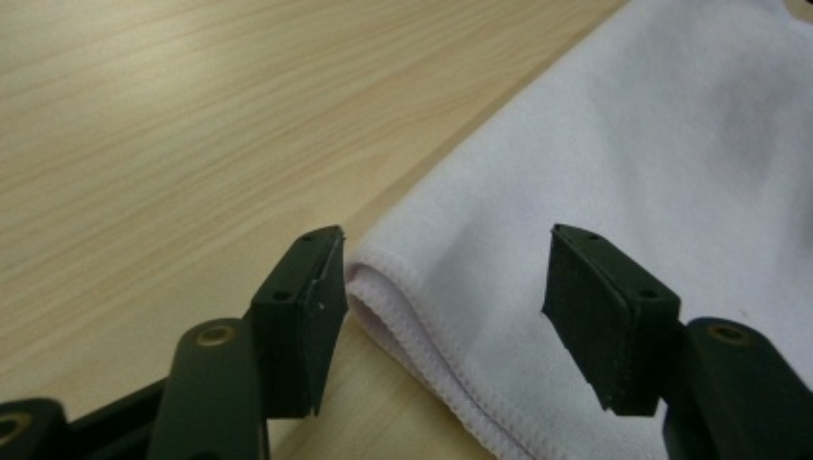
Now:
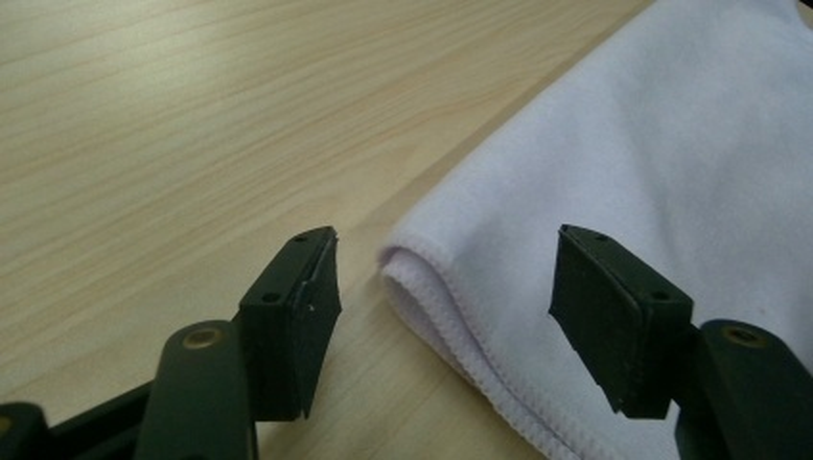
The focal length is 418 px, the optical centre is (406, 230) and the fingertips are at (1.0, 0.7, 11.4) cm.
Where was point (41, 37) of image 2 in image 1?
[38, 46]
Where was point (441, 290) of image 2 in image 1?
[405, 306]
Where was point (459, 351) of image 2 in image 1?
[425, 369]
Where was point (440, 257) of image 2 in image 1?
[401, 274]
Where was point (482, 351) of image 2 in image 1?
[449, 368]
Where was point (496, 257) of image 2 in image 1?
[463, 270]
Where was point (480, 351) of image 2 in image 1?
[447, 368]
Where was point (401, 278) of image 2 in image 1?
[364, 296]
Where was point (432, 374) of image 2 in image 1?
[402, 391]
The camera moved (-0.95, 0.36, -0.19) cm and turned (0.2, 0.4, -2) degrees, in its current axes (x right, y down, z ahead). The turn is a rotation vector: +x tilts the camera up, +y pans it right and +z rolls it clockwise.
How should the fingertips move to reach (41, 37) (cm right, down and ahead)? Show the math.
Match in image 1: (38, 46)
Lens distortion: small
Without the rotation = (38, 46) rotated by (-0.2, -0.4, 2) degrees = (40, 34)
Disparity in y = 34 - 37 = -3 px, too small to triangulate
Depth by eye ~ 15.4 cm
Right of the camera ~ -13.6 cm
Down from the camera ~ -7.2 cm
Offset = (right, down, depth) - fingertips = (-13.6, -7.2, 15.4) - (1.0, 0.7, 11.4) = (-14.6, -7.9, 4.0) cm
Is that point where the fingertips would close? no
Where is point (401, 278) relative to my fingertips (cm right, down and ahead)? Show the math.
Match in image 1: (364, 296)
Lens distortion: small
Without the rotation = (364, 296) rotated by (-0.2, -0.4, 2) degrees = (359, 296)
Disparity in x = 359 - 401 = -42 px
Pixels from centre = 359 - 406 = -47 px
Depth = (focal length * move right - pixels from centre * move ahead) / disparity = (418 * (-0.95) - (-47) * (-0.19)) / (-42) = (-397.1 - 8.93) / (-42) = -406.03 / (-42) = 9.7 cm
Right of the camera = (x - centre x) * depth / focal length = (401 - 406) * 9.7 / 418 = -0.1 cm
Down from the camera = (y - centre y) * depth / focal length = (278 - 230) * 9.7 / 418 = 1.1 cm
Offset = (right, down, depth) - fingertips = (-0.1, 1.1, 9.7) - (1.0, 0.7, 11.4) = (-1.1, 0.4, -1.7) cm
Is that point where the fingertips would close? yes
